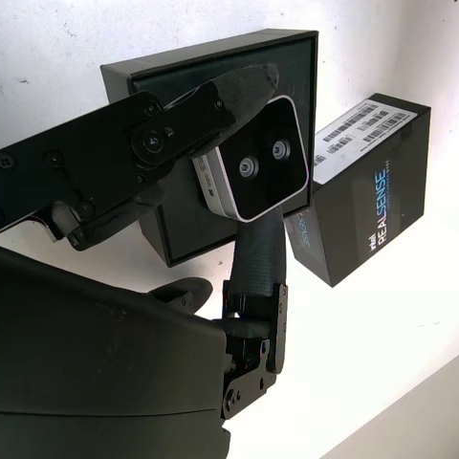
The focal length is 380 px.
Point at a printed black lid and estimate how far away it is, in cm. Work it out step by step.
Position in the image: (364, 186)
Edge pixels: (330, 285), (397, 98)
Size in pixels = √((397 - 330)² + (285 - 98)²) = 199 px
Real size ≈ 12.6 cm
Distance from the camera = focal length · real size / size in pixels = 380 · 12.6 / 199 = 24.1 cm
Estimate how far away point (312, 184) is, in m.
0.201
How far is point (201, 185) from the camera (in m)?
0.162
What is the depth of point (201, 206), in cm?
16.9
